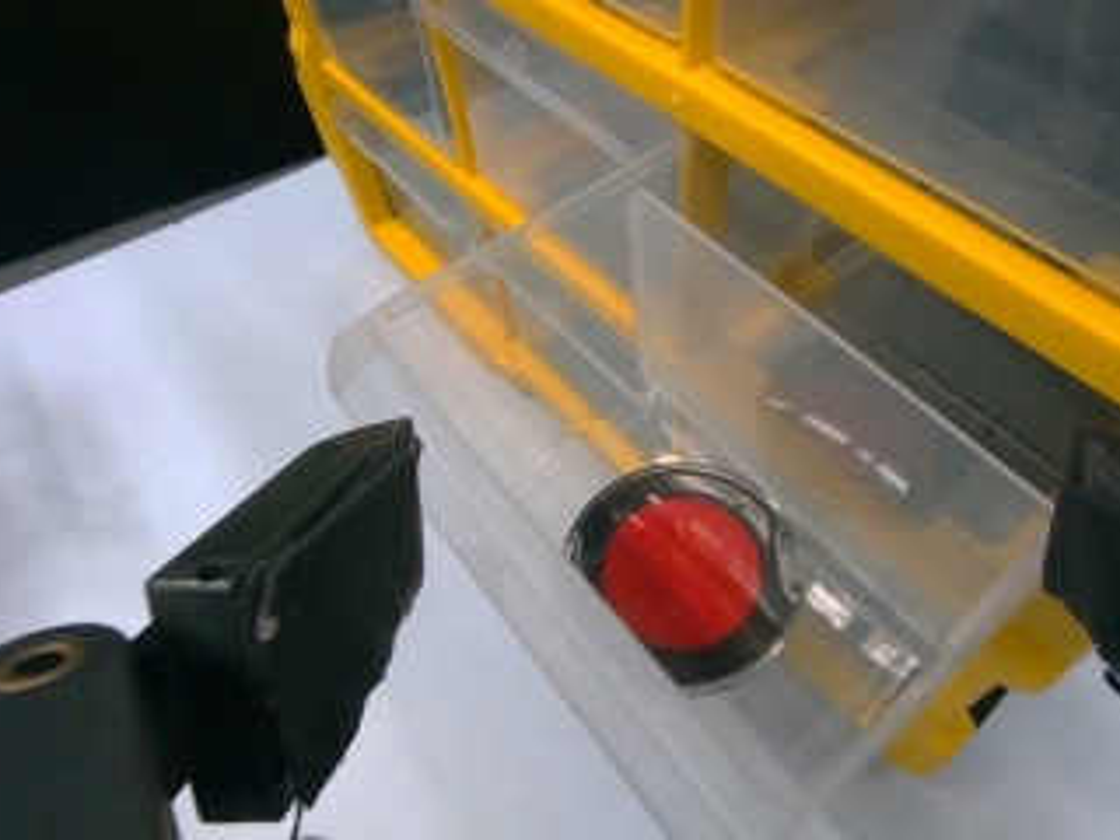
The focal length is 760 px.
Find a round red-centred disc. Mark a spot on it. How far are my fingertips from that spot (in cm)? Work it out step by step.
Where the fingertips would meet: pixel (717, 463), depth ≈ 11.2 cm
Round red-centred disc: pixel (680, 568), depth ≈ 18.7 cm
Ahead = object depth - fingertip depth = 18.7 - 11.2 = 7.5 cm
Right of the fingertips ≈ -0.3 cm
Down from the fingertips ≈ 3.0 cm
Total distance = sqrt(ahead^2 + right^2 + down^2) = sqrt(7.5^2 + (-0.3)^2 + 3.0^2) = 8.1 cm
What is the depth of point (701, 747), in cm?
10.3
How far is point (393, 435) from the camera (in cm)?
8.6
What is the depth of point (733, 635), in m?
0.177
